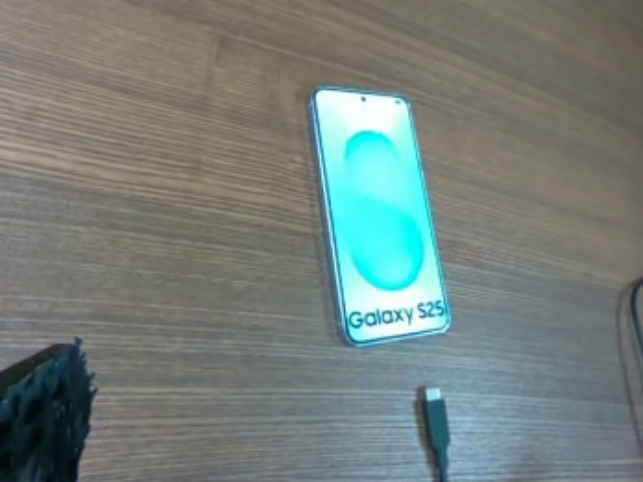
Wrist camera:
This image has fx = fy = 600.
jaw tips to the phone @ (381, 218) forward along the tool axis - 22.2 cm
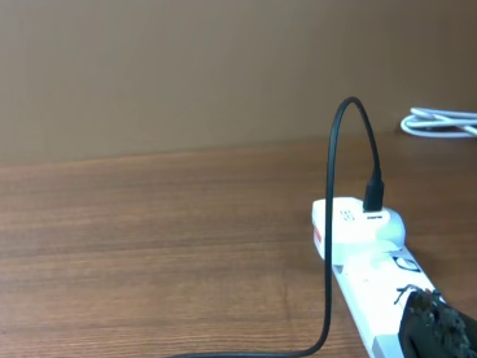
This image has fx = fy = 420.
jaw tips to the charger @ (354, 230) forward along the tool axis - 21.0 cm
